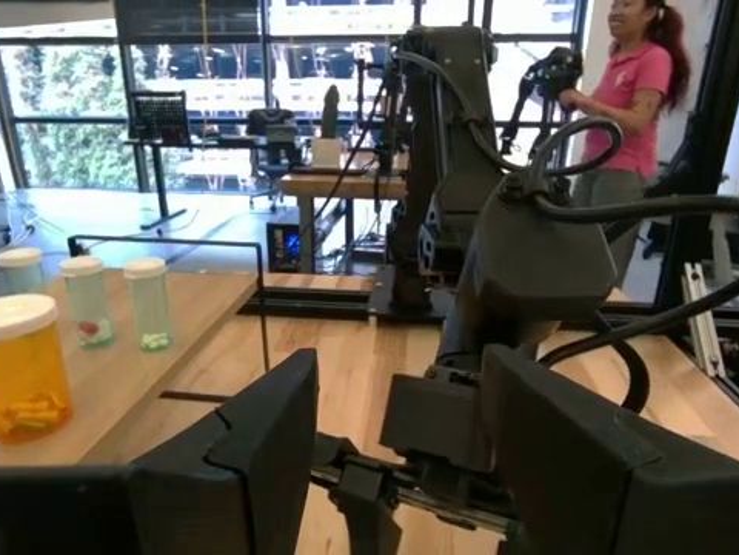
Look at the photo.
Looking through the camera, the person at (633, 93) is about 1.9 metres away.
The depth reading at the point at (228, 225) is 3.7 metres.
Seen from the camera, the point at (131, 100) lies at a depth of 3.6 metres.
